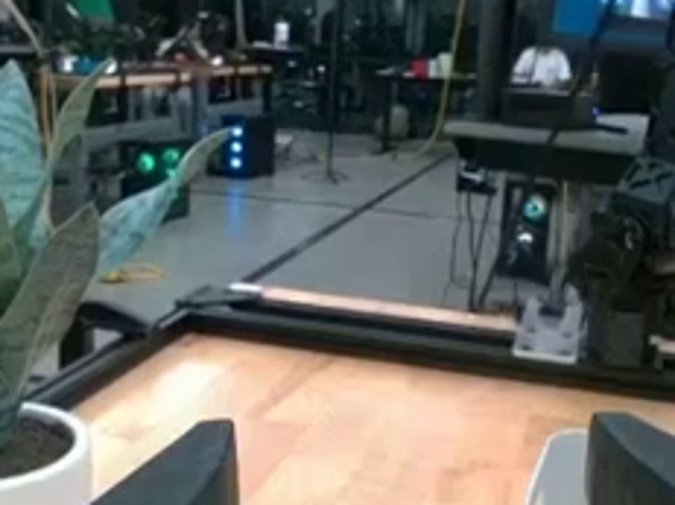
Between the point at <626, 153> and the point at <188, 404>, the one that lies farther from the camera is the point at <626, 153>.
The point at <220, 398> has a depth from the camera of 69 cm.
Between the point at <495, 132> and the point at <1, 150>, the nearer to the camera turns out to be the point at <1, 150>.
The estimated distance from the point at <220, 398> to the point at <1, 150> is 32 cm.
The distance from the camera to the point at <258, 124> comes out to 497 cm.
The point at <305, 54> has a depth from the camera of 520 cm.
